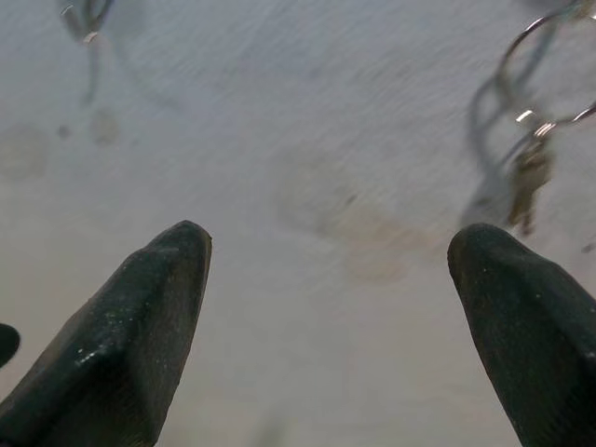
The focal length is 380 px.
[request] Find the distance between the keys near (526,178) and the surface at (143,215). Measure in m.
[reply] 0.235 m
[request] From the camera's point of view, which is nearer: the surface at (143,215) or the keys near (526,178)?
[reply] The keys near (526,178)
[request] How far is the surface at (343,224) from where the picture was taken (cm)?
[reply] 21.5 cm
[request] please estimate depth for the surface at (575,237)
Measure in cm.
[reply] 17.0 cm
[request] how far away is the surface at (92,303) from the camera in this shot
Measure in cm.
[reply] 6.4 cm
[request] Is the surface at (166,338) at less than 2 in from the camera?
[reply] No
